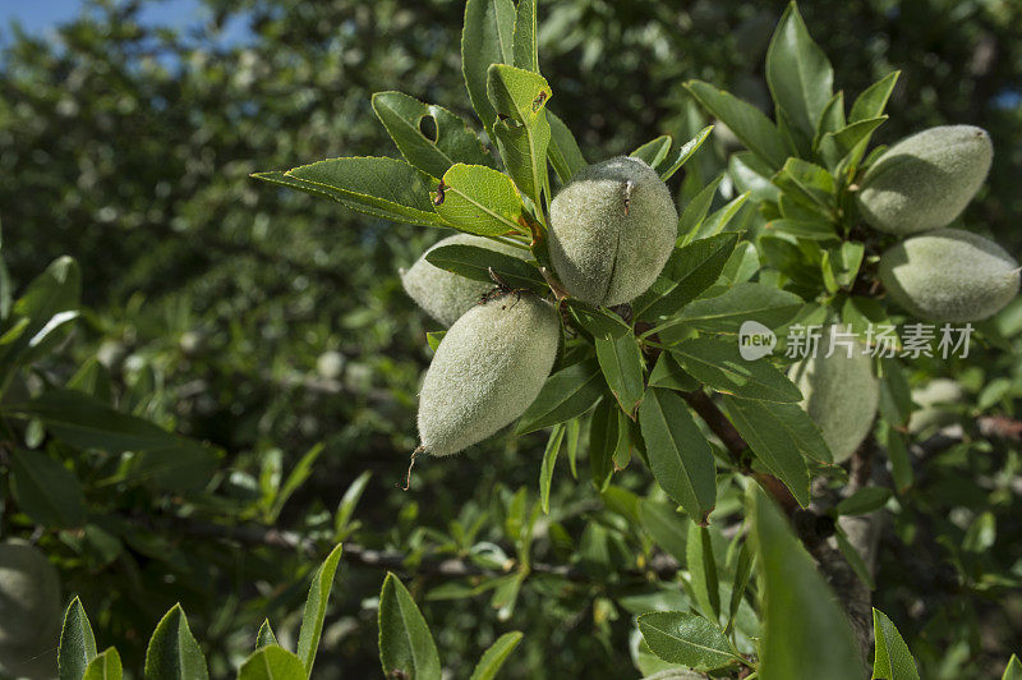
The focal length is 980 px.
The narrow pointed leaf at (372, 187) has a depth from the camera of 0.19 metres.
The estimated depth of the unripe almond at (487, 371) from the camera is 0.19 metres.
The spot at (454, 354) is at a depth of 0.19 metres.
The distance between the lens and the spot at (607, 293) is 0.19 metres.
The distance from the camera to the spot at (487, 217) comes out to 0.19 metres.
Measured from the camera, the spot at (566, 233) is 0.19 metres away.
